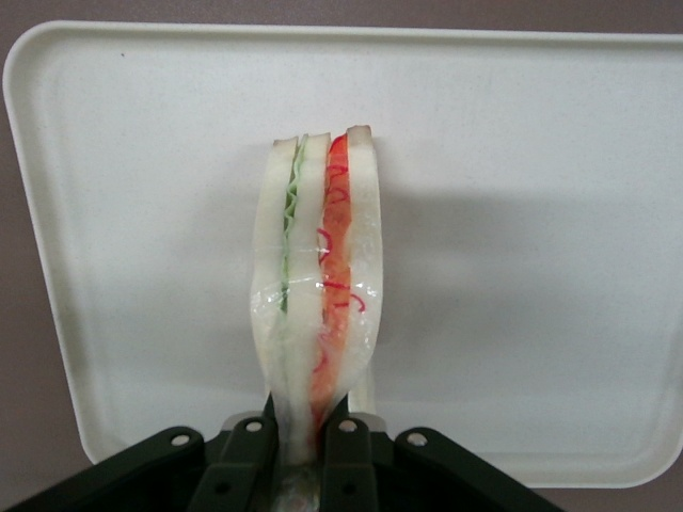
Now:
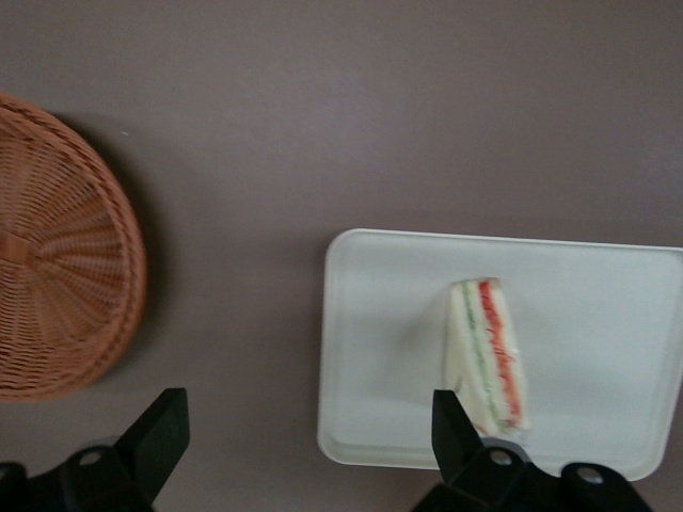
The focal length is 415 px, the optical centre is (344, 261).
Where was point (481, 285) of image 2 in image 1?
[335, 144]
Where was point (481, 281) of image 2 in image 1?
[337, 135]
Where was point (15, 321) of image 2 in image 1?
out of view
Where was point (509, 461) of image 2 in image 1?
on the gripper
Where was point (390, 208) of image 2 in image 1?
out of view
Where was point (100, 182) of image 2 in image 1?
out of view
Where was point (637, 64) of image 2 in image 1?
out of view
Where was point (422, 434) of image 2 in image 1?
hidden
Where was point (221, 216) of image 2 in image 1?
out of view
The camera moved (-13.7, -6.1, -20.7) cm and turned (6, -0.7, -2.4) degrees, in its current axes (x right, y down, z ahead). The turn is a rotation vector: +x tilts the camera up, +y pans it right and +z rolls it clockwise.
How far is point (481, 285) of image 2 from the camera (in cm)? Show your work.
In image 1: (335, 144)
Lens distortion: small
Corrected for the turn = (335, 144) rotated by (-6, 0.7, 2.4) degrees = (344, 190)
Disparity in x = 344 - 481 = -137 px
Pixels from centre = 344 - 344 = 0 px
Depth = (focal length * move right - pixels from centre * move ahead) / disparity = (415 * (-13.7) - 0 * (-20.7)) / (-137) = (-5685.5 - 0) / (-137) = -5685.5 / (-137) = 41.5 cm
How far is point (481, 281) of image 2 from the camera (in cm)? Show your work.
In image 1: (337, 135)
Lens distortion: small
Corrected for the turn = (337, 135) rotated by (-6, 0.7, 2.4) degrees = (346, 181)
Disparity in x = 346 - 481 = -135 px
Pixels from centre = 346 - 344 = 2 px
Depth = (focal length * move right - pixels from centre * move ahead) / disparity = (415 * (-13.7) - 2 * (-20.7)) / (-135) = (-5685.5 - (-41.4)) / (-135) = -5644.1 / (-135) = 41.8 cm
